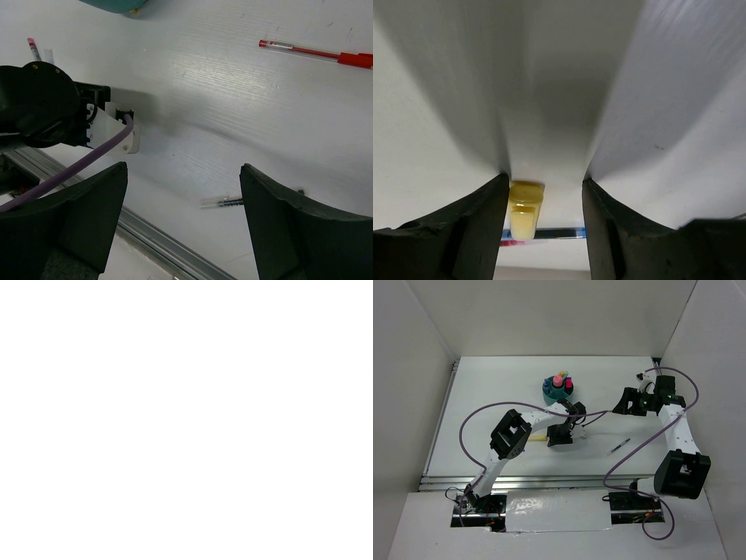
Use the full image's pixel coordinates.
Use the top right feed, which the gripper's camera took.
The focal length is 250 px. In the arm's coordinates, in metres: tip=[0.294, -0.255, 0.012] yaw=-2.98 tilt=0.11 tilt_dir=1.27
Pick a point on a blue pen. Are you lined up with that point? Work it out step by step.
Blue pen: pixel (557, 234)
Going straight down, the gripper lands at: (544, 178)
Offset right in the image ≈ 0.009 m
Offset up in the image ≈ -0.131 m
Image right, in the arm's axes = (cos(yaw), sin(yaw)) = (cos(-2.98), sin(-2.98)) = (-0.987, -0.161)
Image up, in the arm's axes = (-sin(yaw), cos(yaw)) = (0.161, -0.987)
Move = offset right × image right + offset up × image up = 0.009 × (-0.987, -0.161) + (-0.131) × (0.161, -0.987) = (-0.030, 0.128) m
Target = tip + move = (0.294, -0.255) + (-0.030, 0.128) = (0.264, -0.127) m
Length of the move = √((-0.030)² + 0.128²) = 0.131 m
Lined up (within 0.02 m)? 0.131 ≥ 0.02, so no
